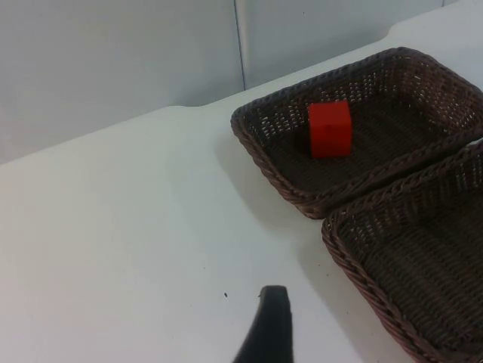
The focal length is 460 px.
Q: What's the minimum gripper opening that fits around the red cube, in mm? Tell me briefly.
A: Maybe 49 mm.
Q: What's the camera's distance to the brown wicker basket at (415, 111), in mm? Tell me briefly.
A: About 636 mm.
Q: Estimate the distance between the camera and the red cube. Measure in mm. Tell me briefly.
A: 561 mm from the camera.
